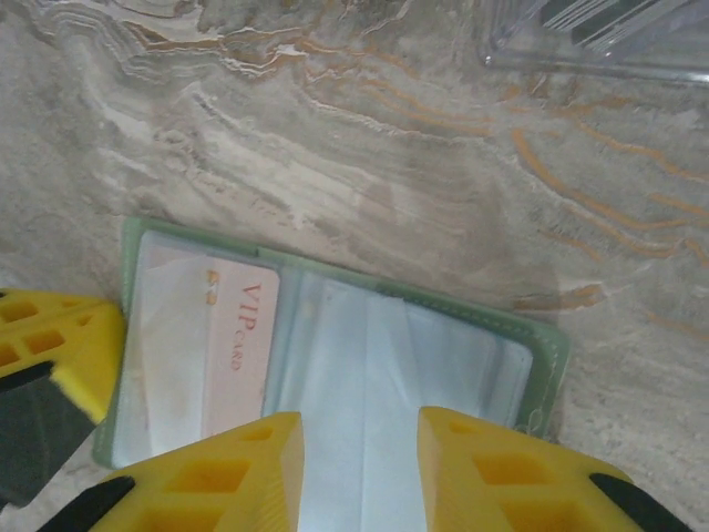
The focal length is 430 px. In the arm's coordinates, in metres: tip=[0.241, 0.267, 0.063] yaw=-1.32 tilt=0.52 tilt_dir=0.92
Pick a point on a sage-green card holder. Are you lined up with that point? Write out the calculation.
Sage-green card holder: pixel (464, 307)
Where the gripper would land: (409, 371)
Offset right in the image ≈ 0.017 m
Offset up in the image ≈ 0.021 m
Image right, in the arm's axes = (cos(yaw), sin(yaw)) = (cos(-1.32), sin(-1.32)) = (0.248, -0.969)
Image up, in the arm's axes = (-sin(yaw), cos(yaw)) = (0.969, 0.248)
Move = offset right × image right + offset up × image up = 0.017 × (0.248, -0.969) + 0.021 × (0.969, 0.248) = (0.025, -0.011) m
New position = tip + move = (0.241, 0.267) + (0.025, -0.011) = (0.266, 0.256) m
Length of the move = √(0.025² + (-0.011)²) = 0.027 m
Lined up (within 0.02 m)? 0.027 ≥ 0.02, so no
